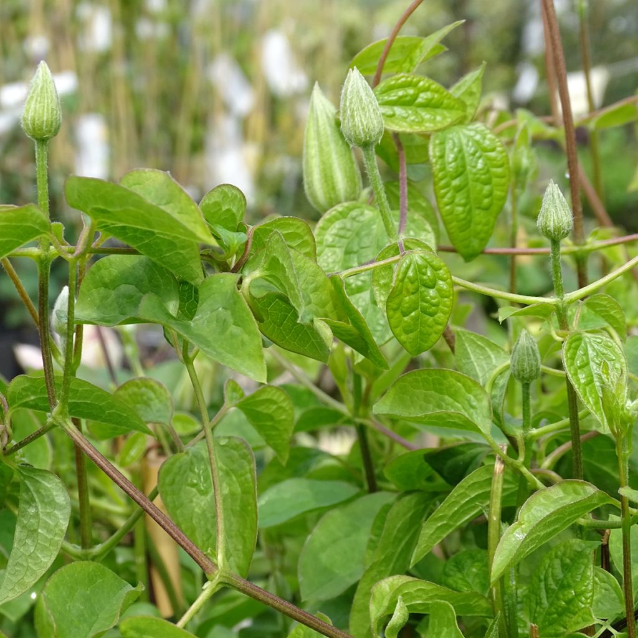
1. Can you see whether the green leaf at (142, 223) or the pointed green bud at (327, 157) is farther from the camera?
pointed green bud
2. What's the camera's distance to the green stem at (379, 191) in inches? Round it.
18
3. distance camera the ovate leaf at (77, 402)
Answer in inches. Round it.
17
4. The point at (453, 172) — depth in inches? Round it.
20
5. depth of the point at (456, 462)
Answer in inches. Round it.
19
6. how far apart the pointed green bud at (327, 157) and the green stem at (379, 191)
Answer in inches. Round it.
3
